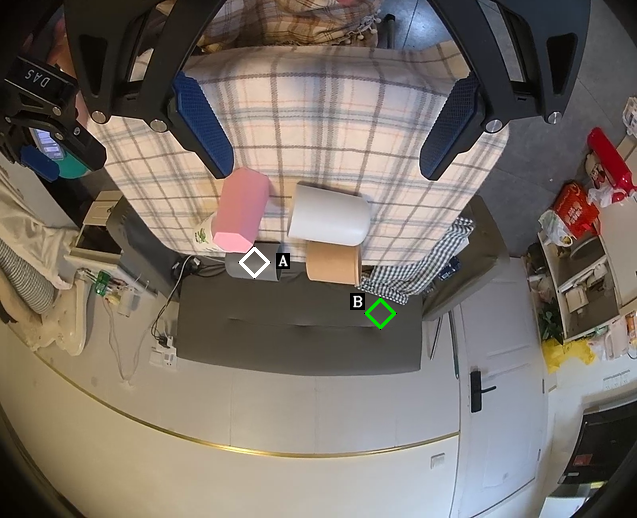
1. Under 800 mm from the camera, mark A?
yes
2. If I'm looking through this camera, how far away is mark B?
1078 mm
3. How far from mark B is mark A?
804 mm
